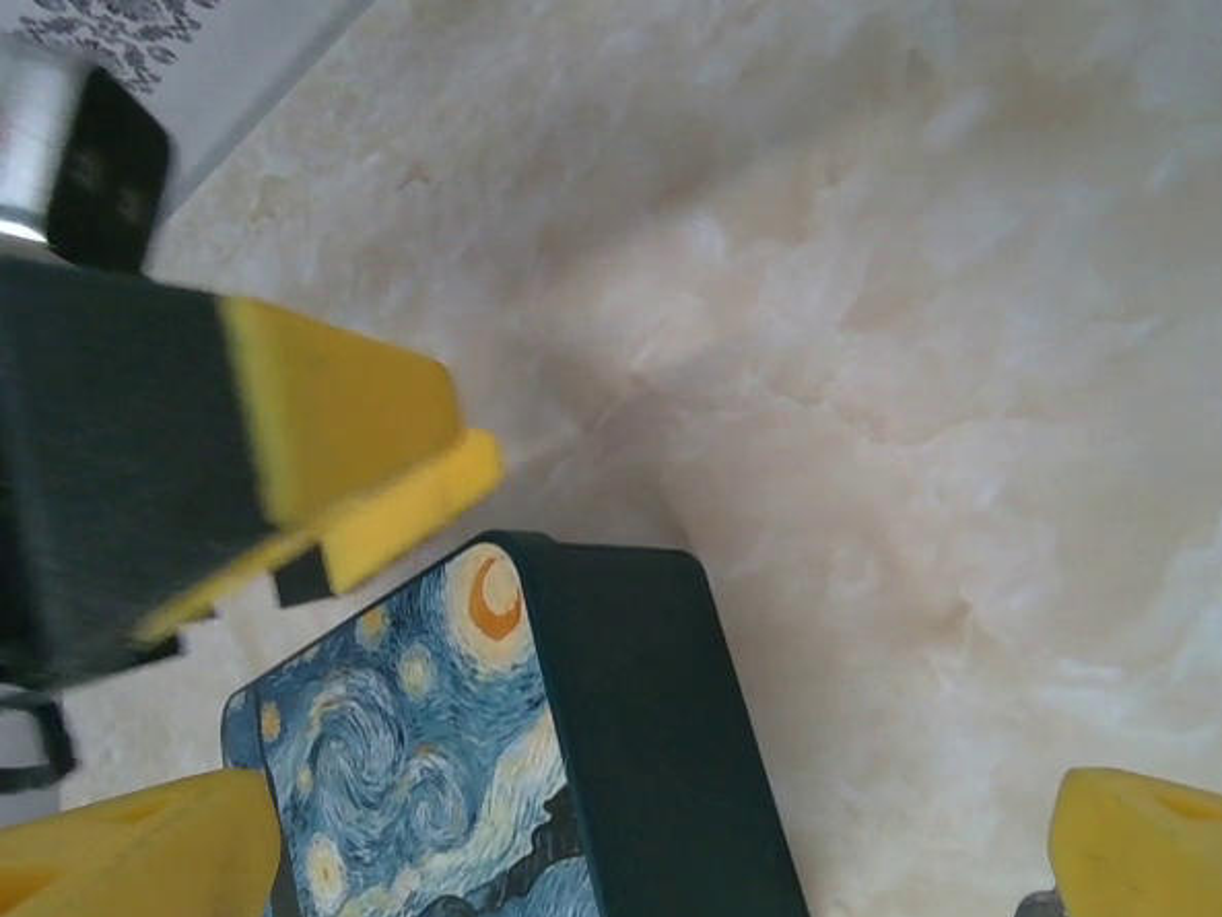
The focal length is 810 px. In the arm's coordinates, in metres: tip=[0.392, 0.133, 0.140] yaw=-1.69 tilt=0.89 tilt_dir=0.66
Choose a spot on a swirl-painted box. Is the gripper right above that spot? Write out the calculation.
Swirl-painted box: pixel (510, 761)
Spot straight below the gripper: (1020, 707)
Error right in the image ≈ -0.093 m
Error up in the image ≈ -0.012 m
Image right, in the arm's axes = (cos(yaw), sin(yaw)) = (cos(-1.69), sin(-1.69)) = (-0.119, -0.993)
Image up, in the arm's axes = (-sin(yaw), cos(yaw)) = (0.993, -0.119)
Move = error right · image right + error up · image up = -0.093 · (-0.119, -0.993) + (-0.012) · (0.993, -0.119) = (-0.001, 0.094) m
Target = tip + move = (0.392, 0.133) + (-0.001, 0.094) = (0.391, 0.227) m
Length of the move = √((-0.001)² + 0.094²) = 0.094 m
Lined up (within 0.02 m)? 0.094 ≥ 0.02, so no
